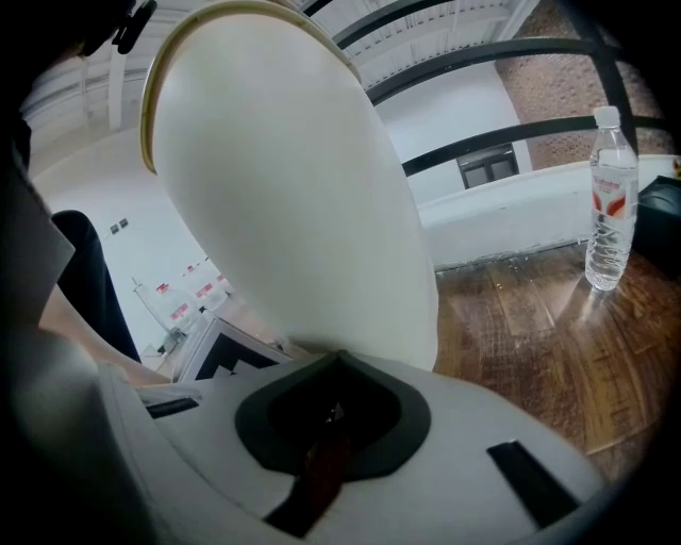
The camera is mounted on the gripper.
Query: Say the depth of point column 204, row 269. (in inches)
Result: 65.0
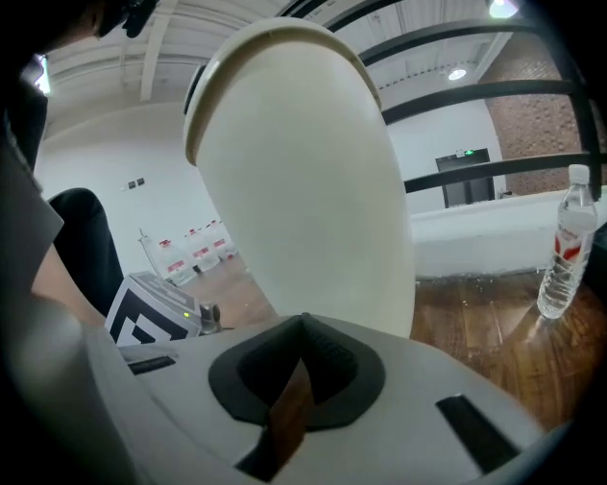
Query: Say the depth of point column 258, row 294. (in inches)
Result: 25.5
